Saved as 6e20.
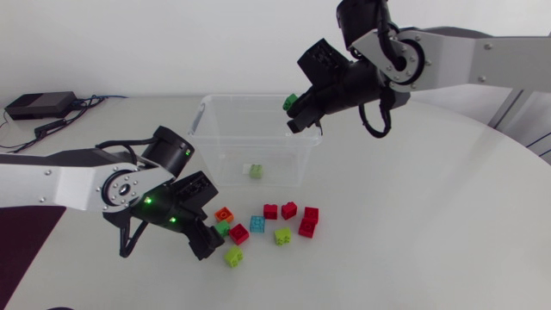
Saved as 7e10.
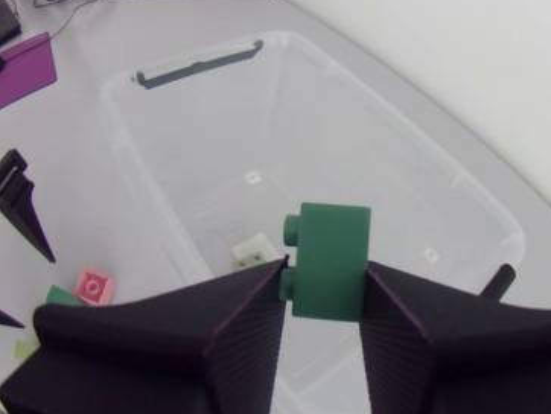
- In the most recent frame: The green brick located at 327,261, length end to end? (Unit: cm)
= 3
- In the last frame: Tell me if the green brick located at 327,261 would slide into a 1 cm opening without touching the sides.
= no
